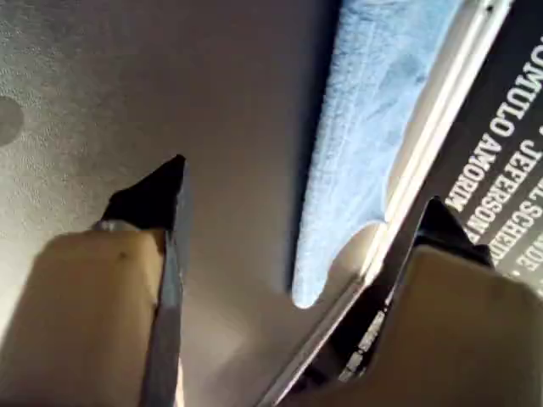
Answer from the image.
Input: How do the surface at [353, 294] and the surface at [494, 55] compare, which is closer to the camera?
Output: surface at [494, 55]
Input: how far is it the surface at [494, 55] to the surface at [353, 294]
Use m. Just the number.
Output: 0.449
